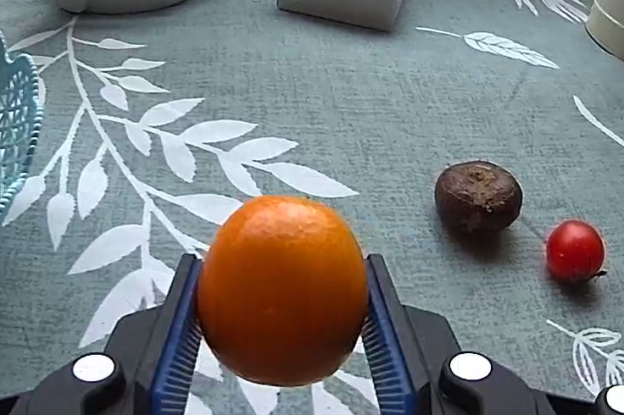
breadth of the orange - 35 mm
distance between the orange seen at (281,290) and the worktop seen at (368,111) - 202 mm
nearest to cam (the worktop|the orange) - the orange
